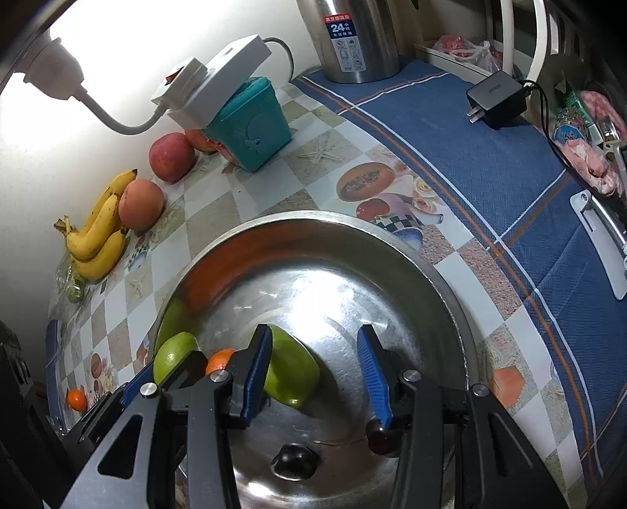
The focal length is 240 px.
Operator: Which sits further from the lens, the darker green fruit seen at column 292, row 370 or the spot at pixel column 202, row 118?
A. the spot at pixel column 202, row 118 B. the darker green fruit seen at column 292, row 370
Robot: A
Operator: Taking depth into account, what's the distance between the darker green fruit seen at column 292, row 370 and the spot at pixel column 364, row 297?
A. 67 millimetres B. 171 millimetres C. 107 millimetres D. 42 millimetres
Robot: A
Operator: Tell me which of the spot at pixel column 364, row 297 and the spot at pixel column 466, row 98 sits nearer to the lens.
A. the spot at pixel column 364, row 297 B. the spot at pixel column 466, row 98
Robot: A
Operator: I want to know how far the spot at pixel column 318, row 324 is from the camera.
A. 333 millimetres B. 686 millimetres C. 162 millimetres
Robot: C
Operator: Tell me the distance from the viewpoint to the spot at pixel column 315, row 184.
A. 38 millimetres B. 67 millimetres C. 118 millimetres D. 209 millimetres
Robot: D
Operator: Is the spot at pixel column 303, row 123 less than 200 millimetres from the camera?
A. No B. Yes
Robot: A
